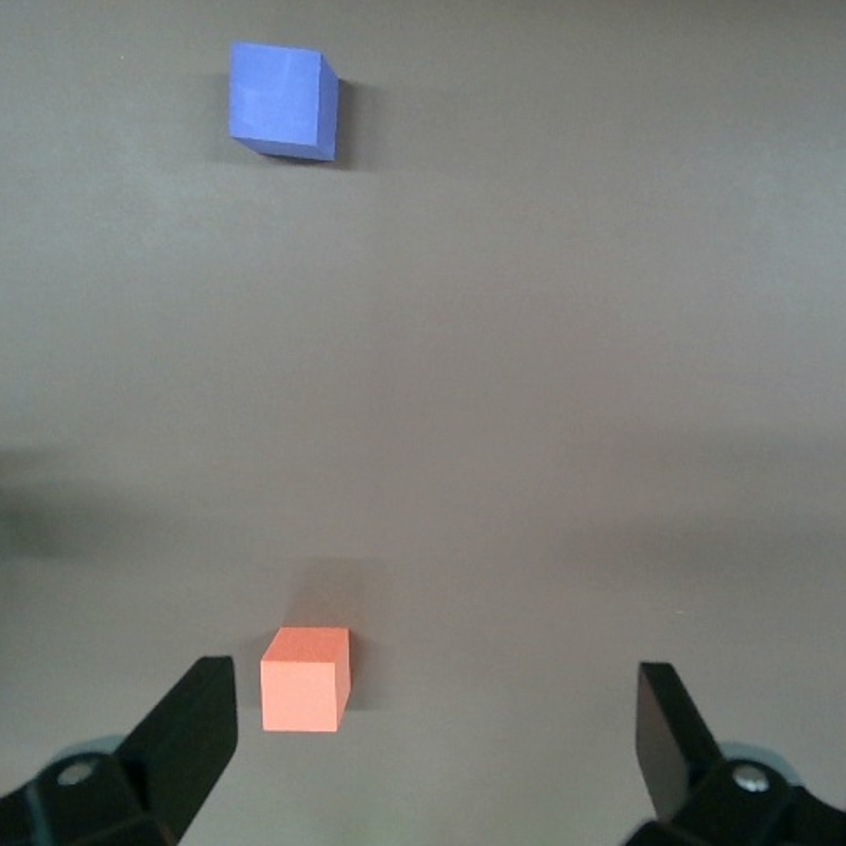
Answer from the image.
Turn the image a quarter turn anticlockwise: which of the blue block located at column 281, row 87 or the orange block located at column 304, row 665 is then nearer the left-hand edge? The blue block.
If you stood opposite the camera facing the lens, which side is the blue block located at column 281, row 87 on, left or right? Right.
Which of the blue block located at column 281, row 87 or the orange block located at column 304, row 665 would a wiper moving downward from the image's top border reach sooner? The blue block.
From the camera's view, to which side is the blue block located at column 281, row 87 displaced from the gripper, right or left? Left.
